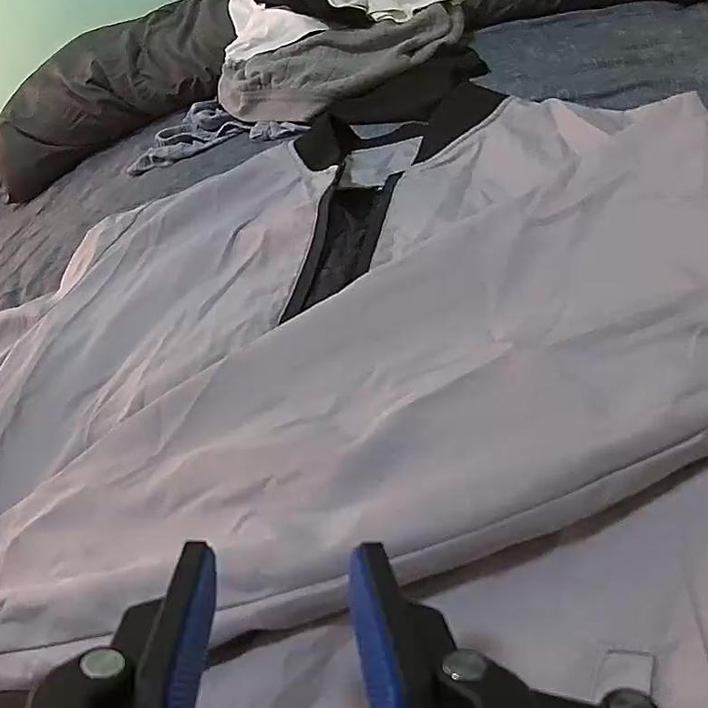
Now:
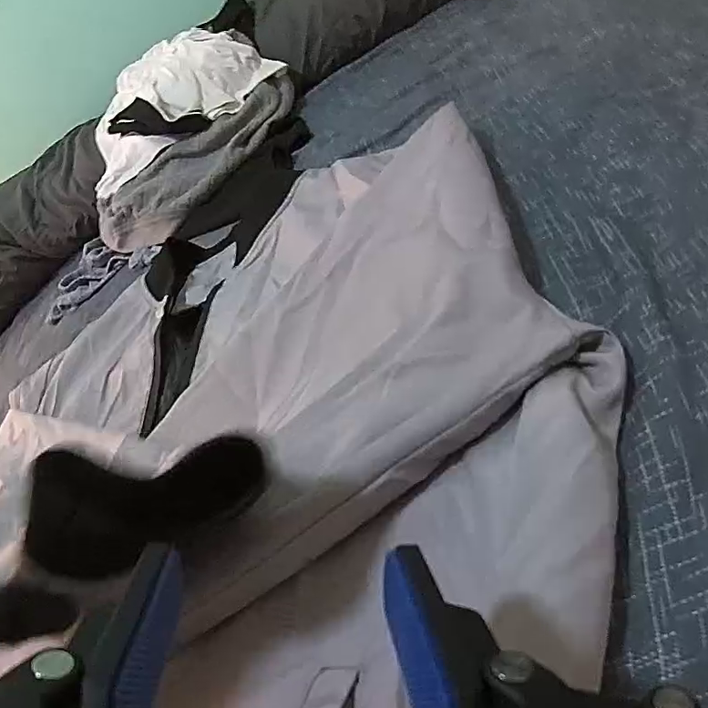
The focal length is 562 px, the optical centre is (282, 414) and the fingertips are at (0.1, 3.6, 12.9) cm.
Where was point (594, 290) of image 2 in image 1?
out of view
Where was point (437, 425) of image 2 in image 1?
out of view
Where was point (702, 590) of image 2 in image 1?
out of view
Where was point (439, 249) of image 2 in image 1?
out of view
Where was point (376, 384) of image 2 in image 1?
[672, 338]
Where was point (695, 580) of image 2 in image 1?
out of view
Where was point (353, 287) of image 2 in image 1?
[610, 228]
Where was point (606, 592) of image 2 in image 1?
out of view
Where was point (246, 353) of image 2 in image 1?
[469, 251]
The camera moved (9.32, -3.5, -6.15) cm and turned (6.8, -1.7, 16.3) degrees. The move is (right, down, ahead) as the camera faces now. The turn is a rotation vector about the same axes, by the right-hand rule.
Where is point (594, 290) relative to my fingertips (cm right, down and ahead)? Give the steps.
Match in image 1: out of view, so can't triangulate
Depth by eye ≈ 20.0 cm
Right of the camera ≈ 12.8 cm
Down from the camera ≈ -5.1 cm
Offset = (right, down, depth) - fingertips = (12.8, -5.1, 20.0) - (0.1, 3.6, 12.9) = (12.7, -8.7, 7.1) cm
If I closed now, would that point be between the fingertips? no
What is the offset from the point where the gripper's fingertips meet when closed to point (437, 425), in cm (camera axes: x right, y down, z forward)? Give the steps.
Match in image 1: out of view, so can't triangulate
Depth by eye ≈ 19.3 cm
Right of the camera ≈ 5.5 cm
Down from the camera ≈ 0.4 cm
Offset = (right, down, depth) - fingertips = (5.5, 0.4, 19.3) - (0.1, 3.6, 12.9) = (5.4, -3.2, 6.4) cm
If I closed now, would that point be between the fingertips? no
